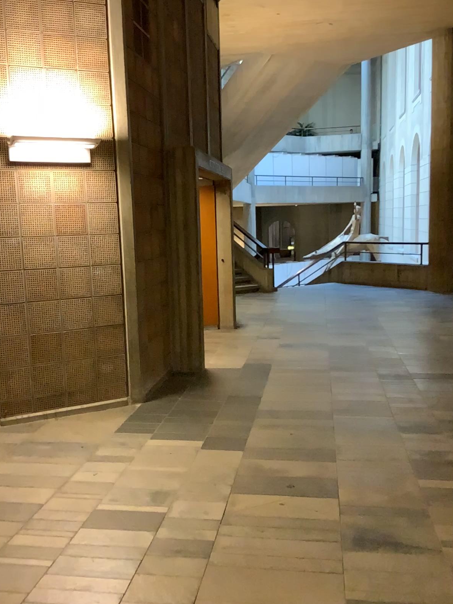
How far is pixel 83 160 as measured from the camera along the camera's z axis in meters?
4.76

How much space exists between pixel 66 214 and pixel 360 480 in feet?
9.60

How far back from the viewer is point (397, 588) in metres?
2.53

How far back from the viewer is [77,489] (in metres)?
3.56

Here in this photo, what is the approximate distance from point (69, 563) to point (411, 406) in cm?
297

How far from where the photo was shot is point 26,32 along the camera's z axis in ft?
14.7

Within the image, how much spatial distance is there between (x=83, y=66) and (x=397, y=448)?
3.65 meters

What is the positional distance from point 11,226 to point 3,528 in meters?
2.31

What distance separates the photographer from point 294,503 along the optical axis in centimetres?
329

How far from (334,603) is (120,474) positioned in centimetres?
168

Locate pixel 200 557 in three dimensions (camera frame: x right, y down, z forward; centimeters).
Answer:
(-12, 117, 280)

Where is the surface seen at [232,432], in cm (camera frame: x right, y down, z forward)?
(4, 94, 442)

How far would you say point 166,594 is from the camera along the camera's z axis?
2.53 m

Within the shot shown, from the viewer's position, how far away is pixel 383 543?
288 centimetres

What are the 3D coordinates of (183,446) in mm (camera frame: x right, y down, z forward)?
(-295, 987, 4172)

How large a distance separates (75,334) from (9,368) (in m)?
0.56

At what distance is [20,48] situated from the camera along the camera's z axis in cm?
446

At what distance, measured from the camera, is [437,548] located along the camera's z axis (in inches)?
111
